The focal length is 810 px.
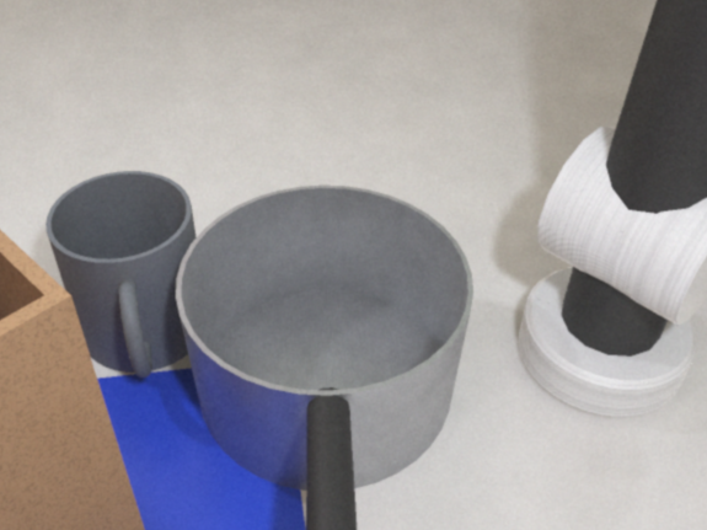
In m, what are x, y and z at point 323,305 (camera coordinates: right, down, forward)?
(-0.021, 0.029, 0.575)

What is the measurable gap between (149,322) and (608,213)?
11.05 inches

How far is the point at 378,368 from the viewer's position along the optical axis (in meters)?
0.535

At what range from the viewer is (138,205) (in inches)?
21.41

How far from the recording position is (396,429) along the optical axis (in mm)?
446

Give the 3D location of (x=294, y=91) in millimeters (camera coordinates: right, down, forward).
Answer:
(-57, -168, 788)

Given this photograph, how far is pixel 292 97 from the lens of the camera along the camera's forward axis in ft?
2.558

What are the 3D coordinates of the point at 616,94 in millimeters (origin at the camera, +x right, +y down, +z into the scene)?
(258, -168, 796)

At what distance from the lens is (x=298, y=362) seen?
53.7 cm

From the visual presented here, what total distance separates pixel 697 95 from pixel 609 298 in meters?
0.138

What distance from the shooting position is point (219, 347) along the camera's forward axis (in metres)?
0.545

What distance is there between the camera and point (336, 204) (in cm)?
53.5

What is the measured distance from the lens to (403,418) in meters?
0.442

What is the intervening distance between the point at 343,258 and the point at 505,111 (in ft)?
0.953

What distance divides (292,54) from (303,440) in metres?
0.511

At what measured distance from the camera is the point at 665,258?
16.84 inches

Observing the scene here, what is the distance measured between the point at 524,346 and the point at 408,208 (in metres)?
0.121

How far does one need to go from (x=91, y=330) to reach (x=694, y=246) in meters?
0.358
